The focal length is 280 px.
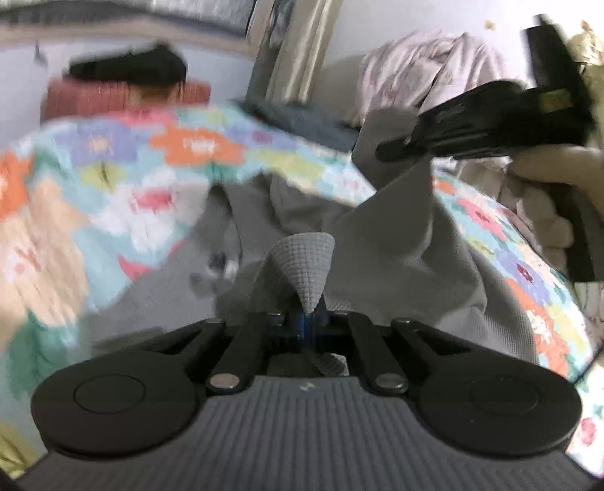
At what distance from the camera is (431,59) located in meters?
0.895

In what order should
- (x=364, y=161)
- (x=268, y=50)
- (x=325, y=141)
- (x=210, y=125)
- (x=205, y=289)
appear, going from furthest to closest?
(x=268, y=50) → (x=325, y=141) → (x=210, y=125) → (x=364, y=161) → (x=205, y=289)

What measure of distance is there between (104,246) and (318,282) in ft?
0.556

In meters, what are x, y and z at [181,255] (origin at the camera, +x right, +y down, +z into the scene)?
(-0.100, 0.017, 0.210)

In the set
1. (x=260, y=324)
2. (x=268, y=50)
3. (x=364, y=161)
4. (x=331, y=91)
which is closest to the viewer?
(x=260, y=324)

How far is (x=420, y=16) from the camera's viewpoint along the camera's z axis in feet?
3.623

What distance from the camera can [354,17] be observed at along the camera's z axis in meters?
1.227

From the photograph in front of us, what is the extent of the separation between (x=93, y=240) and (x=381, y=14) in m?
1.683

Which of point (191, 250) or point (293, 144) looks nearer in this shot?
point (191, 250)

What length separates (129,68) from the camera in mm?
438

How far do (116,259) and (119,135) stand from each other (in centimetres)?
28.7

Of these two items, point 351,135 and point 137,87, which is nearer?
point 137,87

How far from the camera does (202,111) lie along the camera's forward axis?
0.571 m

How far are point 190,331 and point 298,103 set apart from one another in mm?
963

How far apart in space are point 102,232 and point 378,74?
1167mm

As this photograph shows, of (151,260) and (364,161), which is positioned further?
(364,161)

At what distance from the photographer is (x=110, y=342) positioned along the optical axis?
4.62 inches

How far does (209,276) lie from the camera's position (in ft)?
0.647

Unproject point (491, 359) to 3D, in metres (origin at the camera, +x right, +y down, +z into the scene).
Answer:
(0.051, 0.034, 0.059)

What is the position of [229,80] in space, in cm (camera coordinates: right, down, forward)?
(-34.7, -69.9, 111.8)

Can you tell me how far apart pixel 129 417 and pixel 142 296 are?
127 mm

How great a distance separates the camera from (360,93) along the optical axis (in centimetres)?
109.2

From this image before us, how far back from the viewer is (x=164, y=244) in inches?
8.60
